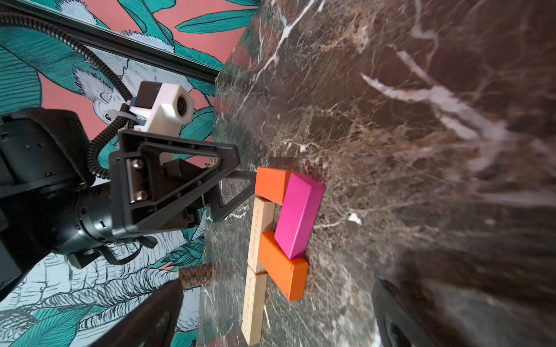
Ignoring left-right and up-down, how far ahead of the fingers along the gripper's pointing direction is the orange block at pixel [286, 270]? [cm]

4.8cm

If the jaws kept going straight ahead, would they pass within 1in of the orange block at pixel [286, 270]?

no

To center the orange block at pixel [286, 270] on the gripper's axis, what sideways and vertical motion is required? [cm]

right 0.8cm, down 4.6cm

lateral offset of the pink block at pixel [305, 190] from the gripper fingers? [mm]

right 22mm

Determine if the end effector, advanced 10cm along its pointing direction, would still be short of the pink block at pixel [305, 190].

no

